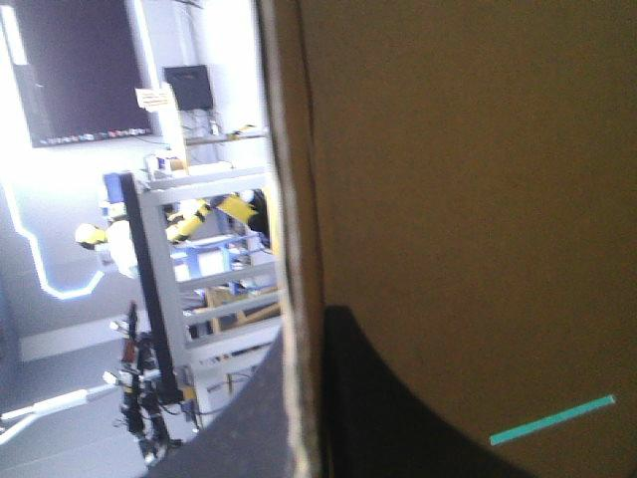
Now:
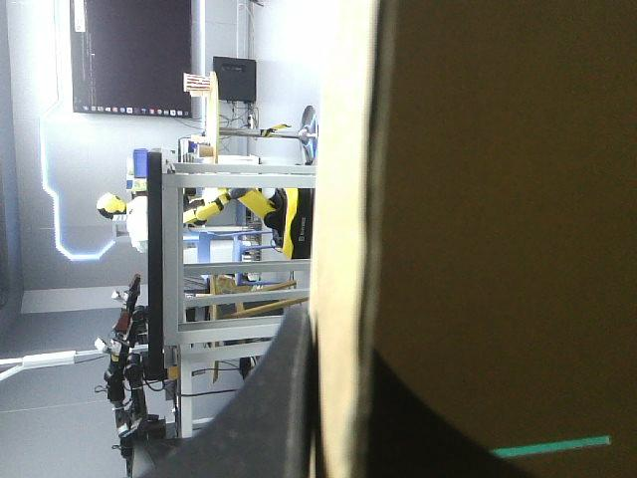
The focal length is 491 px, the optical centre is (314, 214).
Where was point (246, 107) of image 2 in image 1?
[206, 114]
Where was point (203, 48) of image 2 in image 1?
[151, 61]
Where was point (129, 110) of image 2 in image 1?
[89, 136]
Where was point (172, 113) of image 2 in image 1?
[133, 132]
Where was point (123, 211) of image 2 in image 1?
[104, 240]
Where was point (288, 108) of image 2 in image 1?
[247, 108]
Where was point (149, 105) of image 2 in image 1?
[108, 128]
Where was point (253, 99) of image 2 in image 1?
[211, 104]
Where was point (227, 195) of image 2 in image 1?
[206, 206]
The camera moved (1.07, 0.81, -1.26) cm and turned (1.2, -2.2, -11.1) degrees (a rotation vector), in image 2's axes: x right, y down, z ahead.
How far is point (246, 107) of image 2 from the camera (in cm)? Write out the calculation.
Match in image 1: (206, 114)
Lens distortion: small
Without the rotation = (206, 114) rotated by (-1.2, 2.2, 11.1) degrees = (246, 108)
Parallax in y = 108 - 107 = 1 px, too small to triangulate
Estimated depth ≈ 703.5 cm
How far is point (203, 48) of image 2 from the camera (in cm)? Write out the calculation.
Match in image 1: (151, 61)
Lens distortion: small
Without the rotation = (151, 61) rotated by (-1.2, 2.2, 11.1) degrees = (203, 48)
Parallax in x = 203 - 203 = 0 px, too small to triangulate
Estimated depth ≈ 665.3 cm
